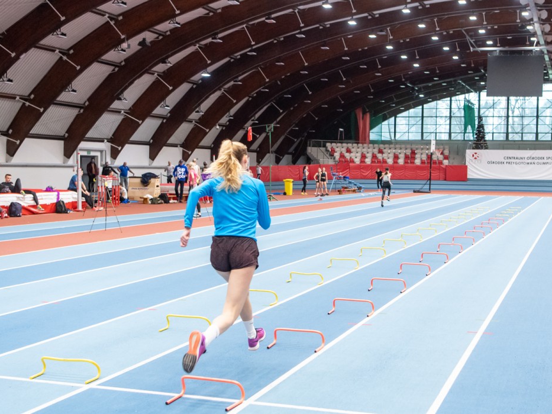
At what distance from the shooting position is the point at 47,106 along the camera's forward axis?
87.7 feet

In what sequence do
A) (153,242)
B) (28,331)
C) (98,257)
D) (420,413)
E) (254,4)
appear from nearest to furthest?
(420,413) → (28,331) → (98,257) → (153,242) → (254,4)

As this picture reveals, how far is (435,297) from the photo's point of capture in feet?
25.3

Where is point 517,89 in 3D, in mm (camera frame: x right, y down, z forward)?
(12375, -6053, 32256)

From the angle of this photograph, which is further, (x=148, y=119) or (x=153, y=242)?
(x=148, y=119)

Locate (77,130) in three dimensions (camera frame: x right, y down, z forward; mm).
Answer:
(-8854, -3434, 30066)

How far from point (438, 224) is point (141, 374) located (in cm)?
1353

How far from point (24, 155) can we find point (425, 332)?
1005 inches

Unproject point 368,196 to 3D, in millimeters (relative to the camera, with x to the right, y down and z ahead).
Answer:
(4929, -549, 34124)

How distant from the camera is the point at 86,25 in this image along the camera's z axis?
80.0 feet

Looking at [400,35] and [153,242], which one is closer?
[153,242]

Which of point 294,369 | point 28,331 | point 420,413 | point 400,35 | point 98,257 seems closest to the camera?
point 420,413

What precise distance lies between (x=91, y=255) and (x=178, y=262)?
1.90m

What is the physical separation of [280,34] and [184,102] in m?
8.46

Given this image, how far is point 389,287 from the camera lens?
8.41 m

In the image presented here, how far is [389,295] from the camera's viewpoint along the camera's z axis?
25.9 feet

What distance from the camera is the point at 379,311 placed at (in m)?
6.97

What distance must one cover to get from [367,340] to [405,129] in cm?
4904

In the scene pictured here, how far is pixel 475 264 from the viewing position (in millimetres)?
10280

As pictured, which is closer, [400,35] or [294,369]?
[294,369]

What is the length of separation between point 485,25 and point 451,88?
20.5 metres

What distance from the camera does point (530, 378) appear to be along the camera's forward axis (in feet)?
15.4

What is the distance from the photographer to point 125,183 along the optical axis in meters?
29.5
